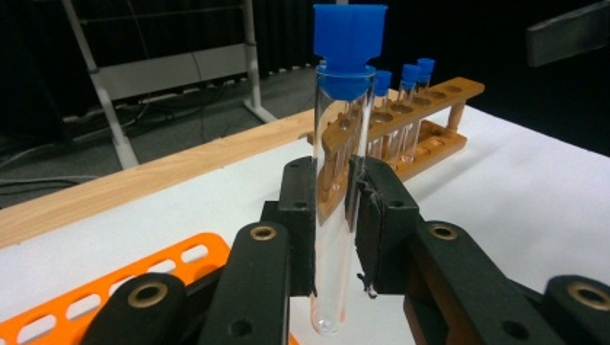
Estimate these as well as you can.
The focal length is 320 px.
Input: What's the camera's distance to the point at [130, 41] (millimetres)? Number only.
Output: 1612
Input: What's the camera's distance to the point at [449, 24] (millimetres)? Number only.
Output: 1029
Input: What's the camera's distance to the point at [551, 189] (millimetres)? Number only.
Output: 347
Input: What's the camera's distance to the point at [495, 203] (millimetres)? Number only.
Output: 329
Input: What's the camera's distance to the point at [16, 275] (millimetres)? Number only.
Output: 254
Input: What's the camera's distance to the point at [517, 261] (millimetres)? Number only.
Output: 269
